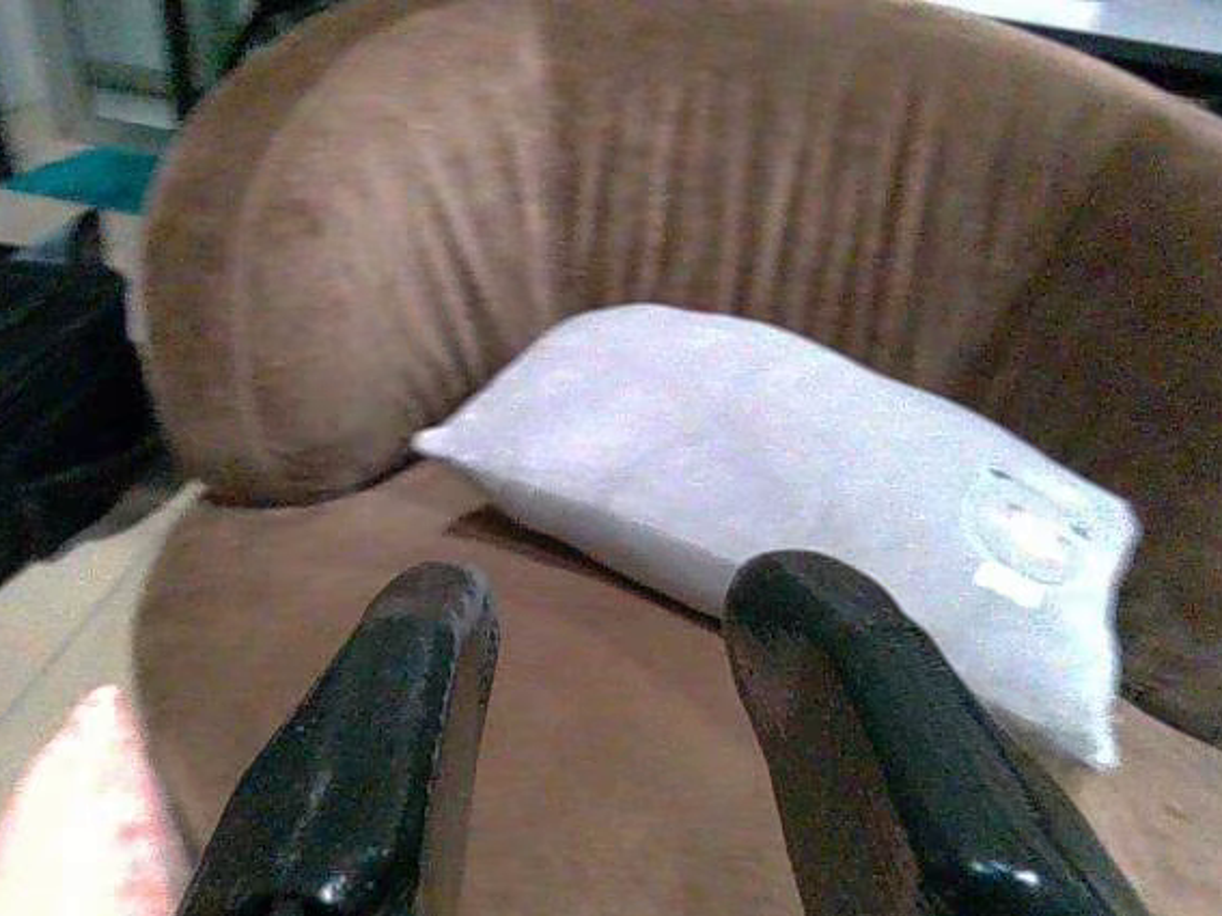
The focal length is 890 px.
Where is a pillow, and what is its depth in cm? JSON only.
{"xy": [682, 442], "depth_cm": 53.8}
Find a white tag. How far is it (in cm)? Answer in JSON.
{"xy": [992, 576], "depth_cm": 46.5}
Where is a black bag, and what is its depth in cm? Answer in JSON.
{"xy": [7, 429], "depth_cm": 99.8}
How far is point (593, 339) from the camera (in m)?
0.60
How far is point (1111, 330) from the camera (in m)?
0.63
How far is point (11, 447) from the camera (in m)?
1.01
